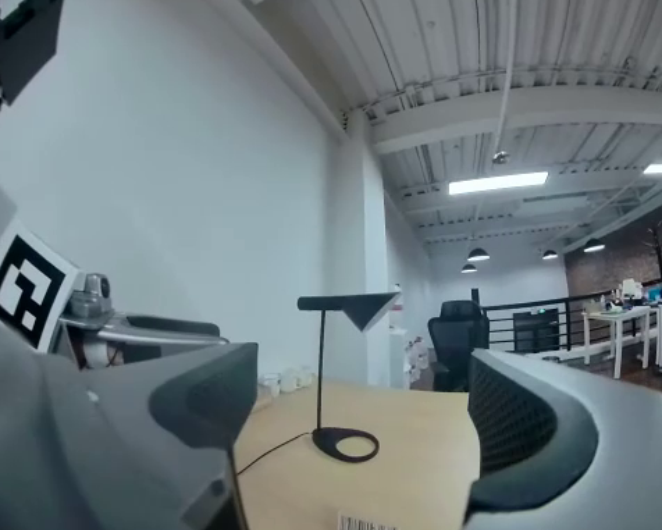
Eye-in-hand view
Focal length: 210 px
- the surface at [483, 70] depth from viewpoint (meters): 1.04
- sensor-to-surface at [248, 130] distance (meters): 0.93
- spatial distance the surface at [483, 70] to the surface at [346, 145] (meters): 1.39
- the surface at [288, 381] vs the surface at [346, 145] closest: surface at [288, 381]
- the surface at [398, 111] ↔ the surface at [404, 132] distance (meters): 0.30
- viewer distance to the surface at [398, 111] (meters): 1.69
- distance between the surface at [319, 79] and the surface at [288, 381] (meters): 1.97
